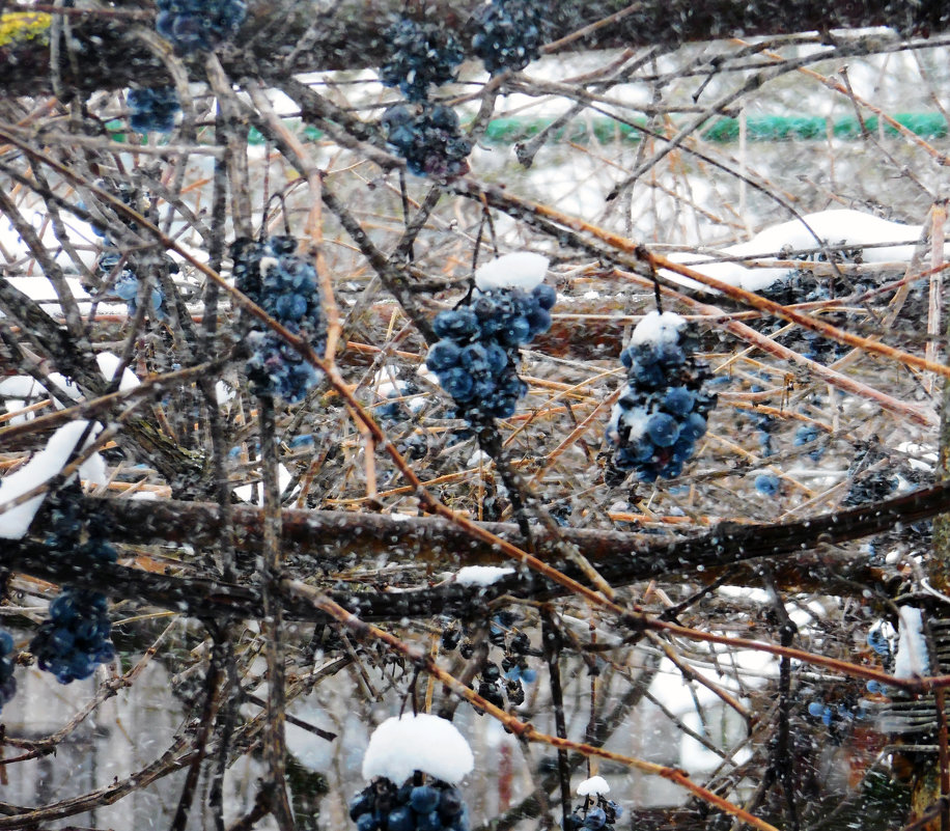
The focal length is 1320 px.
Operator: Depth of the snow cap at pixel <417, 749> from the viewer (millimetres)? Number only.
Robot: 757
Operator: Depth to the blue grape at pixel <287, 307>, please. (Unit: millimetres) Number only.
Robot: 736
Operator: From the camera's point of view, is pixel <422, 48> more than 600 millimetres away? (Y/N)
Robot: Y
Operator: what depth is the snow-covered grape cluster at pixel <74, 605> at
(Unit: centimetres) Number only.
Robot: 86.5
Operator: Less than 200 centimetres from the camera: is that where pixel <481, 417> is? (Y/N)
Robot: Y
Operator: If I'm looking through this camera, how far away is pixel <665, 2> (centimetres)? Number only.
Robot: 84.7
